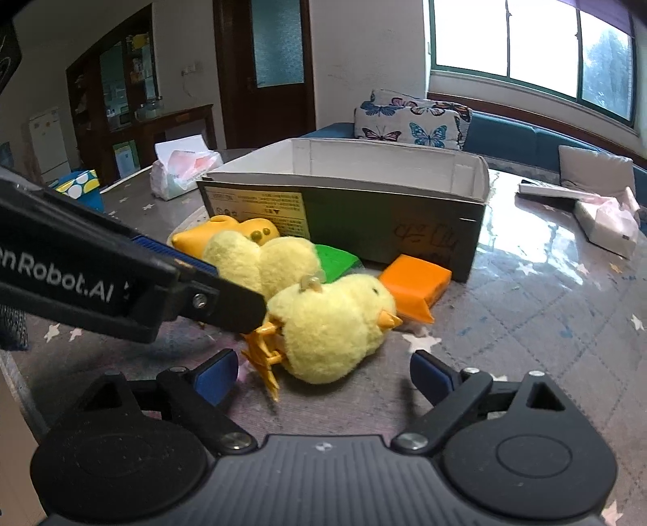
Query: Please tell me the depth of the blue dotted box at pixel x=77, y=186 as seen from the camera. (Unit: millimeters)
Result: 352
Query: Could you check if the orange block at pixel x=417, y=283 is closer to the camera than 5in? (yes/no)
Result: No
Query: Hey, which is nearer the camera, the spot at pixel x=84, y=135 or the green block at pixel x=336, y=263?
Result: green block at pixel x=336, y=263
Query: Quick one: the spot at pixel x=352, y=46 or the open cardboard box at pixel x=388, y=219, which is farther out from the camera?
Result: spot at pixel x=352, y=46
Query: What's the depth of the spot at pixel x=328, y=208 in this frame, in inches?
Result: 9.6
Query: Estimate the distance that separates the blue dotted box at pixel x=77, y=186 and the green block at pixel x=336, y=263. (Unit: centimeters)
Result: 44.9
